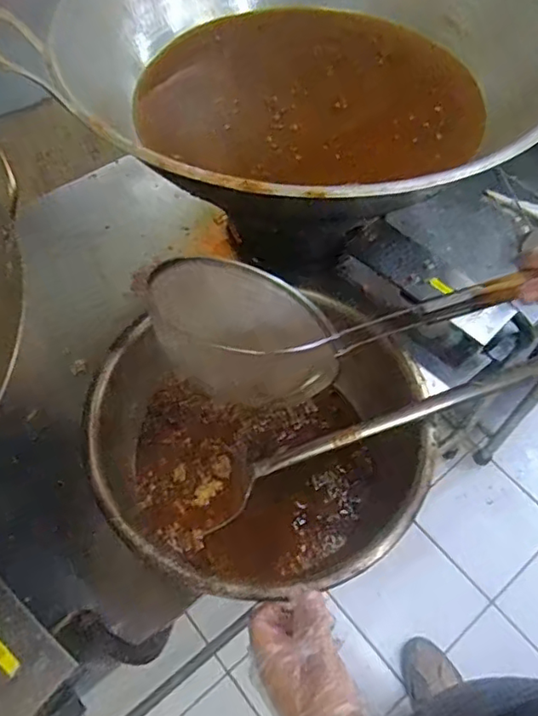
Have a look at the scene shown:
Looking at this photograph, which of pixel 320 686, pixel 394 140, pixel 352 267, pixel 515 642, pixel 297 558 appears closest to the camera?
pixel 320 686

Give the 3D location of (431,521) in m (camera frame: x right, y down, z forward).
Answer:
(0.432, 0.436, 1.528)

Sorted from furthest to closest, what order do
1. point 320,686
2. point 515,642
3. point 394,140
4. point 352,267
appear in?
point 515,642
point 352,267
point 394,140
point 320,686

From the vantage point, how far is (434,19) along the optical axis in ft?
2.818

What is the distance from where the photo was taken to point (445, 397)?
0.610 meters

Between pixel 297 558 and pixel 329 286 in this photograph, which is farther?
pixel 329 286

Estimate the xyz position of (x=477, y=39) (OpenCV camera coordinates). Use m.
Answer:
(0.303, -0.463, 0.833)

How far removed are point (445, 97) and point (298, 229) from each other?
268 millimetres

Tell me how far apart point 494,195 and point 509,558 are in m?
0.983

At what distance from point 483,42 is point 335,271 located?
15.25 inches

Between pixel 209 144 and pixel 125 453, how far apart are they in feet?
1.386

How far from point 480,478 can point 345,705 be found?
1242 millimetres

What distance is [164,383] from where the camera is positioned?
2.458ft

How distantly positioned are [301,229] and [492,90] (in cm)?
35.0

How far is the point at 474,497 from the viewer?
5.097ft

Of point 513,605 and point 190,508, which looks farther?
point 513,605

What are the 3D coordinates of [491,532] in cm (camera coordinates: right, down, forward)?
(59.3, 46.6, 153.0)

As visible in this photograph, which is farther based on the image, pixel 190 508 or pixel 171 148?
pixel 171 148

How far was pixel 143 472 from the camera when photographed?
0.696 m

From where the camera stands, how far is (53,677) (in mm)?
557

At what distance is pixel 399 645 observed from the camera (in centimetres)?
136.6

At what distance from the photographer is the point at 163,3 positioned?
77.0cm

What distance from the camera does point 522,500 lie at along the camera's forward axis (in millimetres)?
1572
